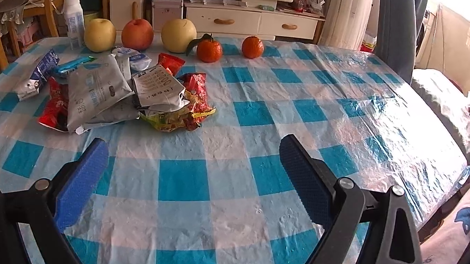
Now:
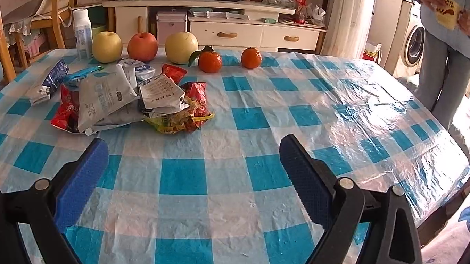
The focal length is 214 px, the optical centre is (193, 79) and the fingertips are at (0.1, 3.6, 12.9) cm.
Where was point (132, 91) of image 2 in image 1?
[126, 85]
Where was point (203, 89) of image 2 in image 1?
[203, 81]
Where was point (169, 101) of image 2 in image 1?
[167, 98]
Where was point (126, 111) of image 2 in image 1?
[120, 107]
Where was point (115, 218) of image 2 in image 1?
[111, 228]
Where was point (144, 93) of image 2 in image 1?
[139, 87]
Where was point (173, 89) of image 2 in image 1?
[171, 83]
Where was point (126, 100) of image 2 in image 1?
[119, 95]
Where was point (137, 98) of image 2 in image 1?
[131, 93]
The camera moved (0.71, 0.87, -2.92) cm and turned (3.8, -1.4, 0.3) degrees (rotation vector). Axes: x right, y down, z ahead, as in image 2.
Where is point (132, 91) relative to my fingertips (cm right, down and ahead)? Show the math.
In image 1: (126, 85)
Lens distortion: small
With the camera's turn undone = (126, 85) rotated by (-3.8, 1.4, -0.3) degrees = (132, 99)
Disparity in y = 99 - 91 = 8 px, too small to triangulate
Depth by eye ~ 29.0 cm
Right of the camera ~ -8.5 cm
Down from the camera ~ 1.7 cm
From the fingertips = (right, down, depth) - fingertips = (-8.5, 1.7, 29.0) - (0.1, 3.6, 12.9) = (-8.6, -1.9, 16.1) cm
Would the fingertips close on that exact spot? no
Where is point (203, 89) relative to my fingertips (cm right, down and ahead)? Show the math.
In image 1: (203, 81)
Lens distortion: small
With the camera's turn undone = (203, 81) rotated by (-3.8, 1.4, -0.3) degrees = (208, 95)
Disparity in y = 95 - 89 = 6 px, too small to triangulate
Depth by eye ~ 39.1 cm
Right of the camera = (x - centre x) * depth / focal length = (203 - 193) * 39.1 / 214 = 1.8 cm
Down from the camera = (y - centre y) * depth / focal length = (89 - 79) * 39.1 / 214 = 1.8 cm
From the fingertips = (right, down, depth) - fingertips = (1.8, 1.8, 39.1) - (0.1, 3.6, 12.9) = (1.7, -1.8, 26.2) cm
Would the fingertips close on that exact spot? no
